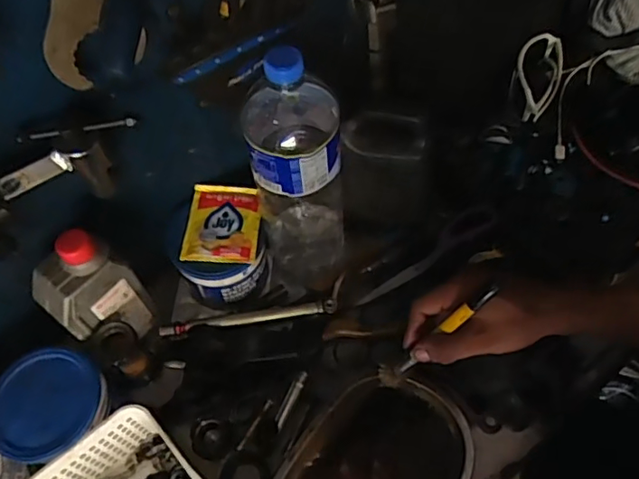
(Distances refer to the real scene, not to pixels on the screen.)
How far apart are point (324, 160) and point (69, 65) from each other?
213mm

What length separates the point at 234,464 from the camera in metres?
0.557

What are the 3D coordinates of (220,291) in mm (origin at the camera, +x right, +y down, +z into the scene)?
(-108, 57, 609)

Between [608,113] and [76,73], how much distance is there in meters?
0.545

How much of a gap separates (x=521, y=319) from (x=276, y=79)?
286 mm

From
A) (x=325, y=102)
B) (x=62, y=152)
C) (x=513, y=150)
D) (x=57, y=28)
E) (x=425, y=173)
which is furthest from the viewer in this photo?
(x=513, y=150)

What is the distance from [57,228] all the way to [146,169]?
101mm

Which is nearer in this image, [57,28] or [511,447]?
[57,28]

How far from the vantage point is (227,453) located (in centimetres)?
56.5

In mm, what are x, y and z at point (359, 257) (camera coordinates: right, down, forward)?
(48, 21, 664)

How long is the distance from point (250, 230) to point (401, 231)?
7.36 inches

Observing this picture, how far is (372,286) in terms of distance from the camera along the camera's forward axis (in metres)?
0.648

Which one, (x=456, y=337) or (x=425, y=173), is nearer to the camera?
(x=456, y=337)

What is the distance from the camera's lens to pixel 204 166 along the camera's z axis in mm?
615

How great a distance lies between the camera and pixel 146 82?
488 millimetres

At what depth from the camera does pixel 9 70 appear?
1.327 ft

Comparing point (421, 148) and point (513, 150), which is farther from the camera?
point (513, 150)

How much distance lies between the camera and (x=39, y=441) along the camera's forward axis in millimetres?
499

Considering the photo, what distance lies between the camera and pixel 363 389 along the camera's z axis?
57.4 centimetres

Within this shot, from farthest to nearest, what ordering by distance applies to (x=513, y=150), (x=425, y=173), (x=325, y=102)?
(x=513, y=150), (x=425, y=173), (x=325, y=102)

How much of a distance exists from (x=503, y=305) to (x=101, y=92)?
0.382m

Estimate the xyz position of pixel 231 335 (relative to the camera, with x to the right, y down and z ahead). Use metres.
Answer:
(-0.097, 0.107, 0.612)

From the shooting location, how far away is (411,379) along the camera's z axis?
56.4 cm
